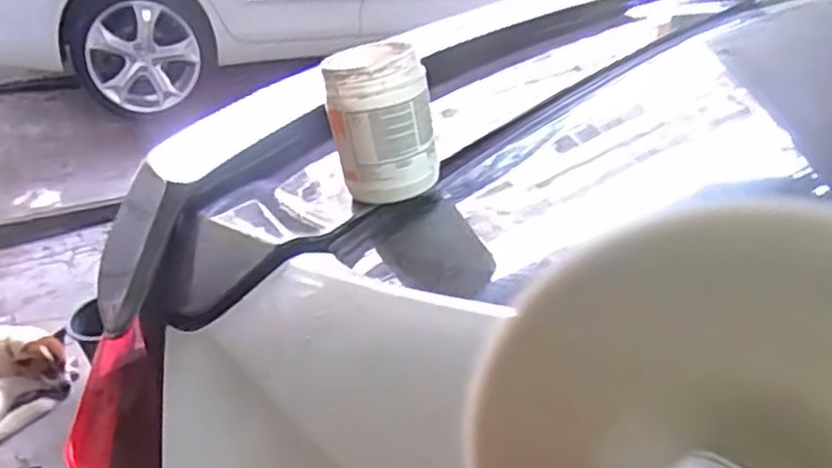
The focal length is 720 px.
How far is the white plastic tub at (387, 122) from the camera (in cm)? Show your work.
Endpoints: (368, 44), (393, 204)
Real span ≈ 16.4 cm
Apparent span = √((393 − 368)² + (204 − 44)²) = 162 px
Distance from the camera = focal length × real span ÷ apparent span = 720 × 16.4 ÷ 162 = 72.9 cm
